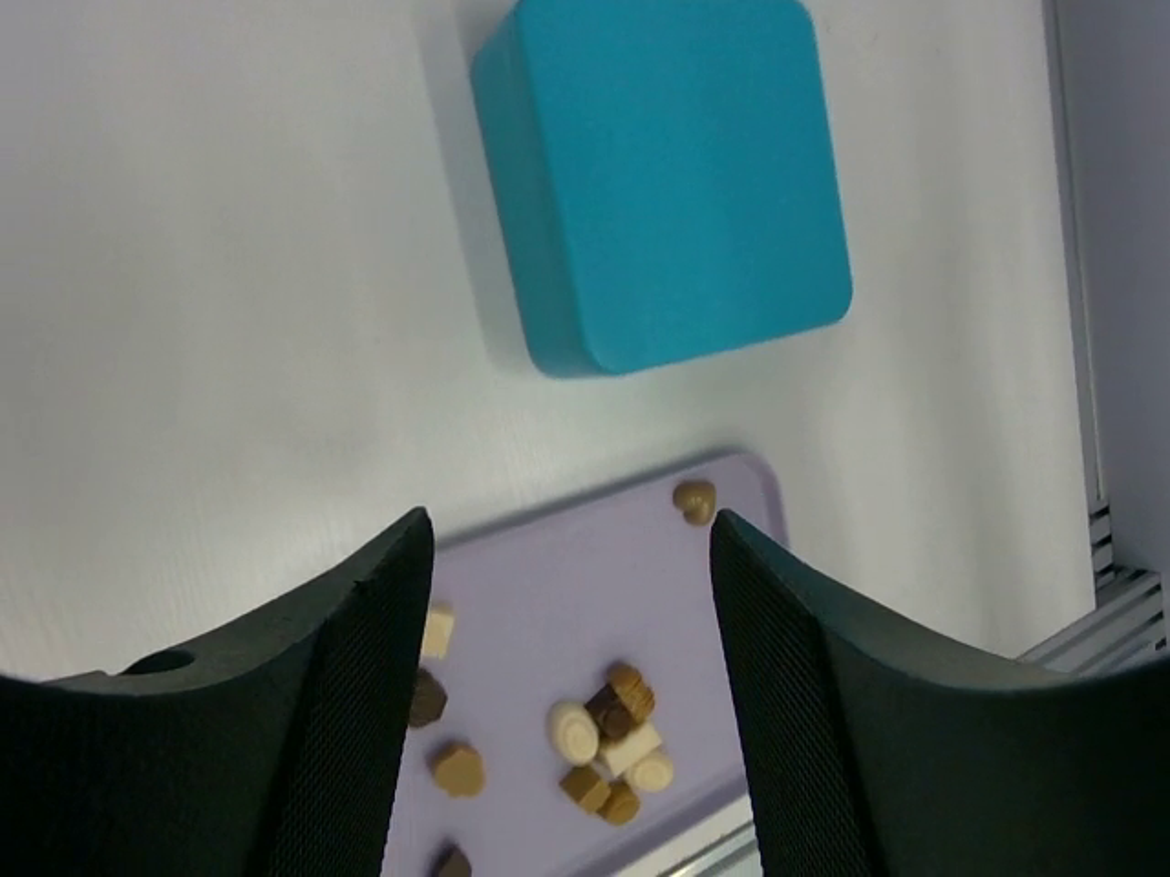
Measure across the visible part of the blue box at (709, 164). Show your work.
Real size ≈ 18.8 cm
Opposite edges: (498, 198), (830, 145)
Size in pixels = √((830 - 498)² + (198 - 145)²) = 336 px
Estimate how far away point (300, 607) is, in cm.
9.5
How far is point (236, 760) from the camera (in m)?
0.06
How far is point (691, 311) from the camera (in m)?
0.36
